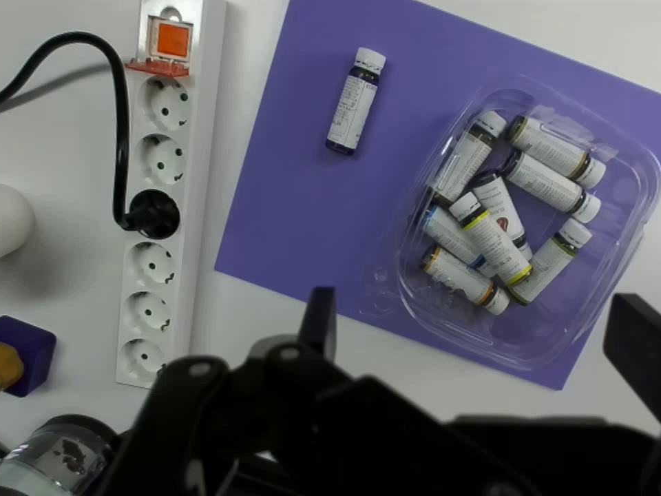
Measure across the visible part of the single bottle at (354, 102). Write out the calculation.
Physical size ≈ 7.8 cm
Opposite edges: (338, 151), (373, 50)
Apparent size = √((373 - 338)² + (151 - 50)²) = 107 px
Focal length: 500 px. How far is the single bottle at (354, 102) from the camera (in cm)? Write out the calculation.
Depth = focal length × physical size / apparent size = 500 × 7.8 / 107 = 36.4 cm
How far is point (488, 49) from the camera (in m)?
0.388
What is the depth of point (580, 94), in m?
0.392
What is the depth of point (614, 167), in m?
0.405
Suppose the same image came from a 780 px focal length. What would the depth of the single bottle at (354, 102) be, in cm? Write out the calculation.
Depth = focal length × physical size / apparent size = 780 × 7.8 / 107 = 56.9 cm
